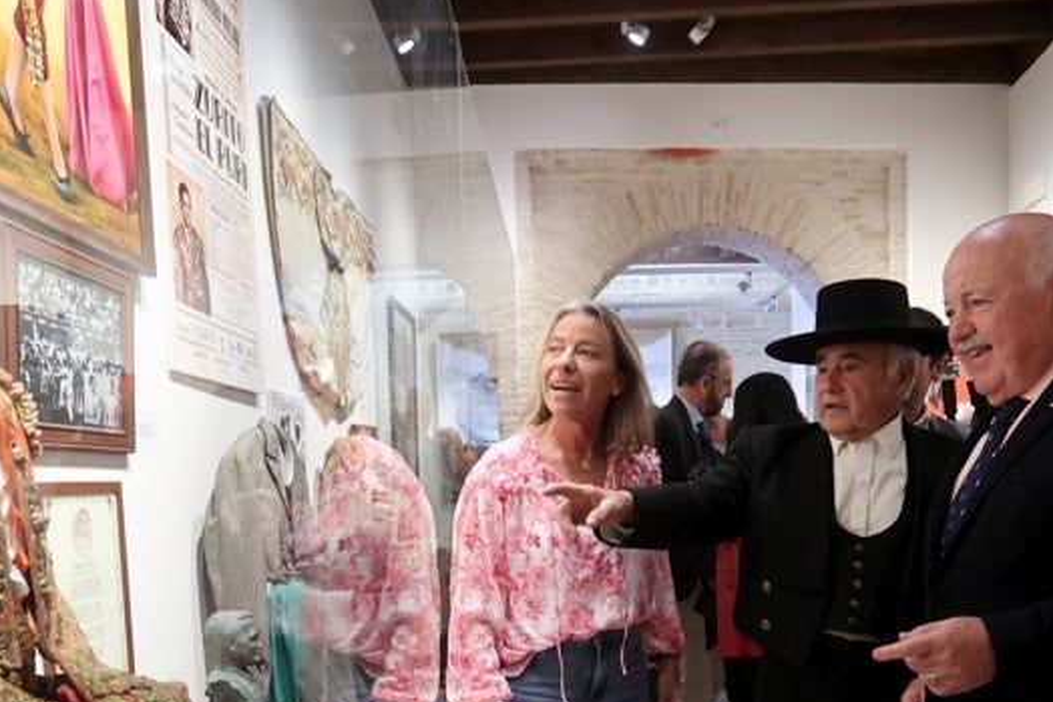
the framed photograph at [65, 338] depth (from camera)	181.9 centimetres
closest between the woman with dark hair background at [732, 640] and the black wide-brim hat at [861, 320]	the black wide-brim hat
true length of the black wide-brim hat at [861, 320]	38.8 centimetres
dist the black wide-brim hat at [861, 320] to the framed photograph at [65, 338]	158.2 centimetres
